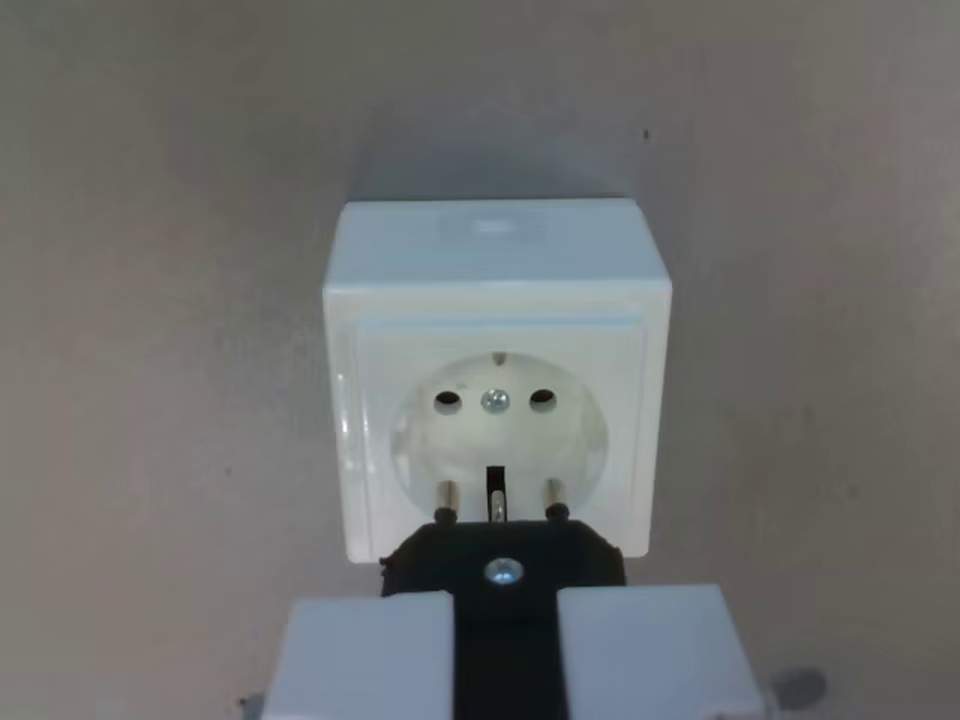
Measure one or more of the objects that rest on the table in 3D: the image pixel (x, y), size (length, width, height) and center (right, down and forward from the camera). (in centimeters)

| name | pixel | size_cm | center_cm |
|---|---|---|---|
| white power socket | [474, 345] | [5.9, 5.8, 5.1] | [0.3, 0.1, 18.6] |

